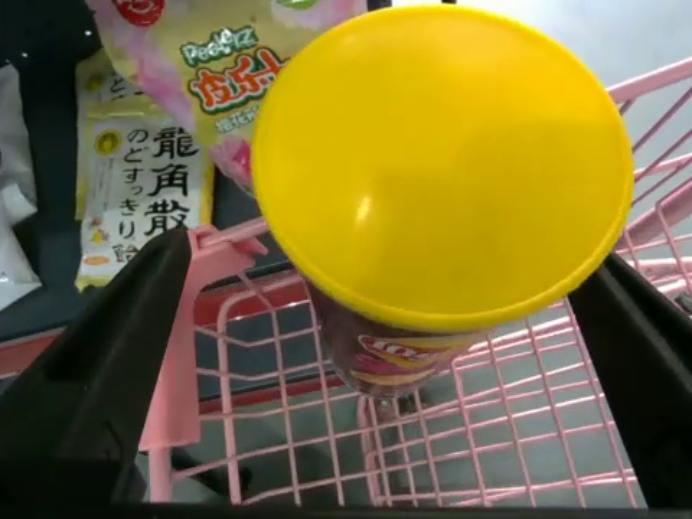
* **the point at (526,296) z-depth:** 7.5 centimeters.
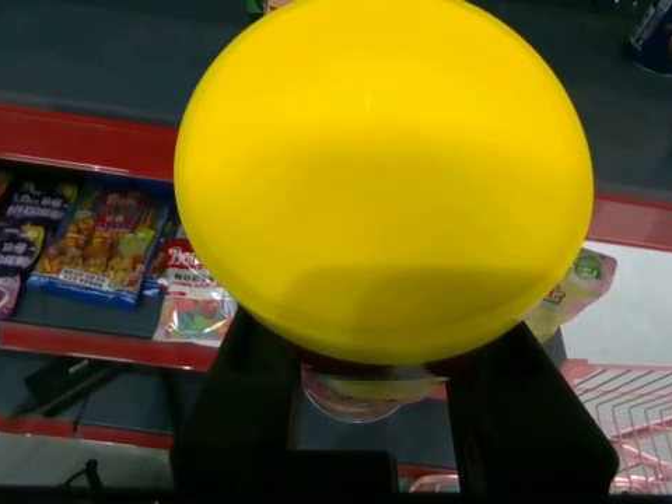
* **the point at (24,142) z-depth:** 34.3 centimeters.
